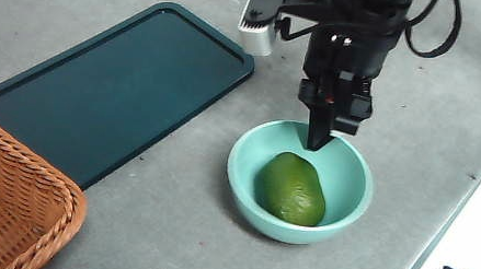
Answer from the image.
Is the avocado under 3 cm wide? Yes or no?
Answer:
no
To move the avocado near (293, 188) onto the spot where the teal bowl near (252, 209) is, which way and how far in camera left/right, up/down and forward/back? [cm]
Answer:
left 3 cm; down 2 cm; back 1 cm
